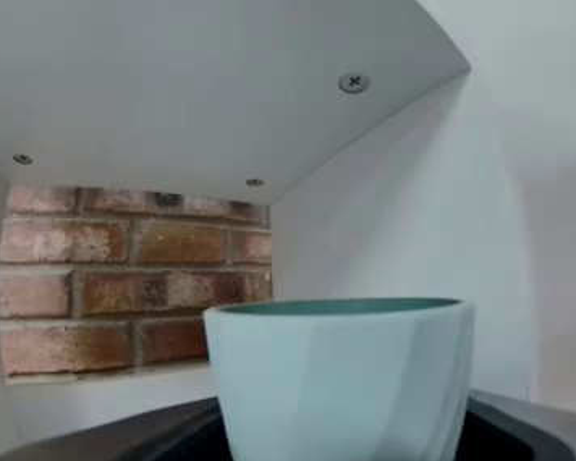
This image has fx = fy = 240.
The distance from the camera to the surface at 343,214 is 0.17 meters.
The distance from the camera to the cup at pixel 340,413 is 0.04 meters.
The distance from the camera to the shelf at pixel 382,225 is 0.13 meters.
The distance from the camera to the surface at 366,257 is 0.14 meters.
The distance from the camera to the surface at 290,71 is 0.11 meters.
The distance from the camera to the surface at 523,91 is 0.29 meters.
The camera is separated from the surface at 350,288 by 0.15 meters.
Of the surface at 461,178 and the surface at 523,152, the one sitting further away is the surface at 523,152.
